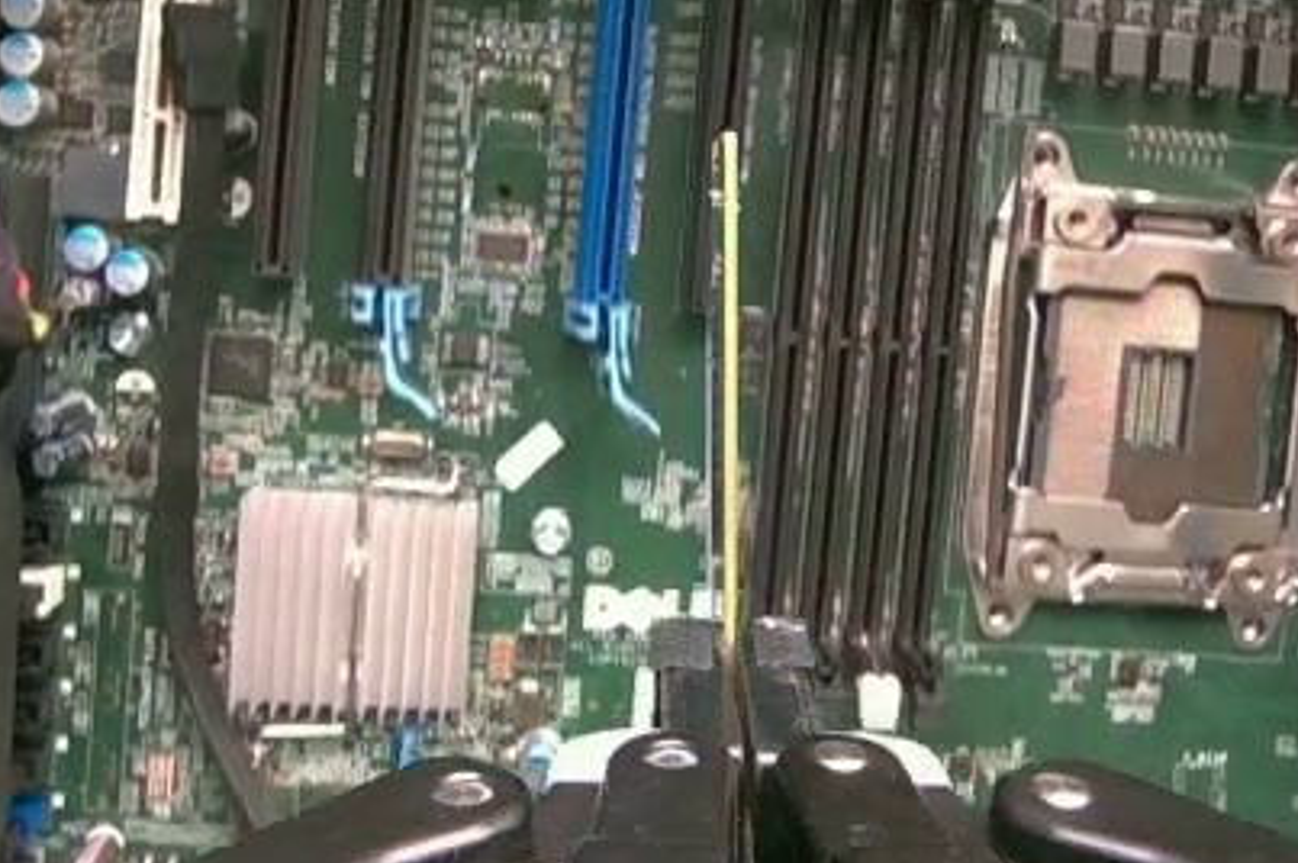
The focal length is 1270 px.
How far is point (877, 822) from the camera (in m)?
0.098
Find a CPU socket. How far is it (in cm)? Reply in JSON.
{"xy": [1151, 333], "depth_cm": 25.7}
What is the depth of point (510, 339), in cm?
24.6
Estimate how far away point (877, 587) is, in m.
0.252
